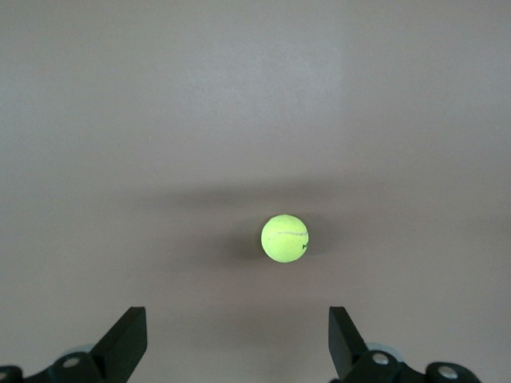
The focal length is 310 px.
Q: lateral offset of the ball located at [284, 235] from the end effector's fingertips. Estimate: 1.8 in to the right.
